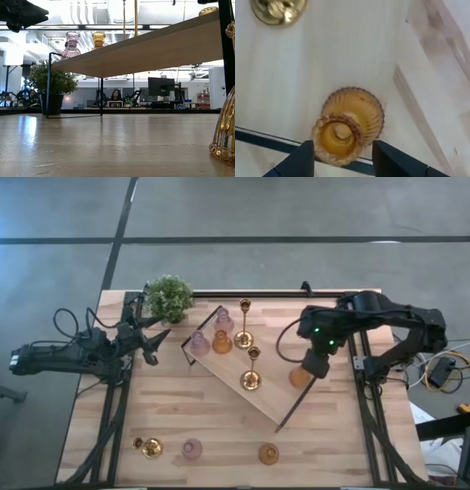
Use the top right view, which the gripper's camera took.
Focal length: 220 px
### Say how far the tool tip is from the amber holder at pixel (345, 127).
It measures 4.9 cm.

